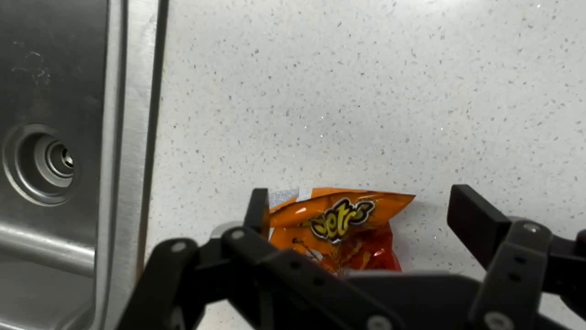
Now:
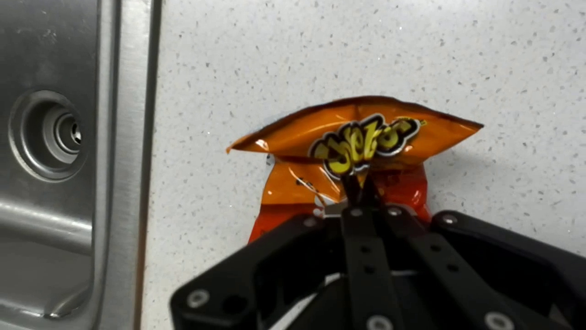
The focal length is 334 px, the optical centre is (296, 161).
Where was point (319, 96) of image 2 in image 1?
[287, 183]
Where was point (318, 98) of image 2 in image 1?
[287, 184]
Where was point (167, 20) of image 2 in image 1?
[164, 113]
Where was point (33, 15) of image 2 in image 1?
[28, 56]
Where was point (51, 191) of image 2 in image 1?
[46, 215]
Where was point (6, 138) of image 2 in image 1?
[1, 165]
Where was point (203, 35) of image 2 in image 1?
[194, 127]
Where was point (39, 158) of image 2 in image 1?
[32, 182]
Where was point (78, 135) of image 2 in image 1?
[68, 160]
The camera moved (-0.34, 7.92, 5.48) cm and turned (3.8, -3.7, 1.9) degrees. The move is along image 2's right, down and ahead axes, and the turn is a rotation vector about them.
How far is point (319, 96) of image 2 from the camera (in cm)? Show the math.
In image 1: (287, 183)
Lens distortion: small
With the camera's turn undone = (287, 183) rotated by (-3.8, 3.7, -1.9) degrees = (310, 205)
Parallax in y = 205 − 96 = 109 px
Pixels from centre = 205 − 161 = 44 px
Depth = (focal length × move down − pixels from centre × move ahead) ÷ parallax = (334 × 7.92 − 44 × 5.48) ÷ 109 = (2645.28 − 241.12) ÷ 109 = 2404.16 ÷ 109 = 22.1 cm
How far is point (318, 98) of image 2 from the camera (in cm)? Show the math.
In image 1: (287, 184)
Lens distortion: small
With the camera's turn undone = (287, 184) rotated by (-3.8, 3.7, -1.9) degrees = (310, 206)
Parallax in y = 206 − 98 = 108 px
Pixels from centre = 206 − 161 = 45 px
Depth = (focal length × move down − pixels from centre × move ahead) ÷ parallax = (334 × 7.92 − 45 × 5.48) ÷ 108 = (2645.28 − 246.6) ÷ 108 = 2398.68 ÷ 108 = 22.2 cm
